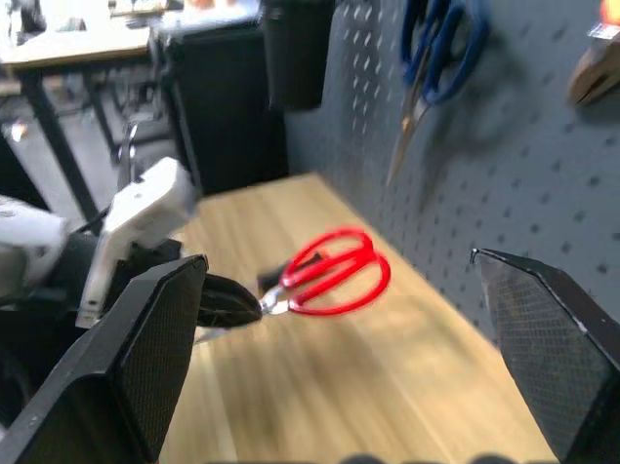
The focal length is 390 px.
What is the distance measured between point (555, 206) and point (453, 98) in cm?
11.1

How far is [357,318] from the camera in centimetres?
38.0

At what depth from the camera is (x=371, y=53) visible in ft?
1.266

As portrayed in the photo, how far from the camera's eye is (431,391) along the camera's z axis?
310mm

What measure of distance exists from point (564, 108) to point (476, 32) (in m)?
0.077

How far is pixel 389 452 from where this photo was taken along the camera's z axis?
10.82 inches

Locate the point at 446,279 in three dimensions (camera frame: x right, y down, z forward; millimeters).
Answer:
(131, 46, 373)

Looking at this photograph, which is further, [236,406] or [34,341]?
[236,406]

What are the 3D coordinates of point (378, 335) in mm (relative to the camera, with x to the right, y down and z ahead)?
(64, 97, 361)

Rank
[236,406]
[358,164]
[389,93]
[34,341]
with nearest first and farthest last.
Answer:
1. [34,341]
2. [236,406]
3. [389,93]
4. [358,164]

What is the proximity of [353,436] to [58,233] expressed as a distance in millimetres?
251

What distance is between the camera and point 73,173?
1050mm

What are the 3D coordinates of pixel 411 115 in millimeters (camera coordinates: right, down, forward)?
(85, -98, 324)

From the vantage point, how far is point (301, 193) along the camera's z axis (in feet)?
1.973

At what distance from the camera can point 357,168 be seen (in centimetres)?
48.2

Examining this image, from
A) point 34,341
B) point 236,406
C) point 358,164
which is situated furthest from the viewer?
point 358,164

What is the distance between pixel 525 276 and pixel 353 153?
0.415m

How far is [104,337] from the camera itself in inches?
2.60

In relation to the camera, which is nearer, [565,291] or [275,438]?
[565,291]

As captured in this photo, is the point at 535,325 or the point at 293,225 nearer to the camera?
the point at 535,325

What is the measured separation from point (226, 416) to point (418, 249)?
243 millimetres

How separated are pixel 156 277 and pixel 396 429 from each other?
0.266m

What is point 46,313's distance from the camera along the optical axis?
0.235m
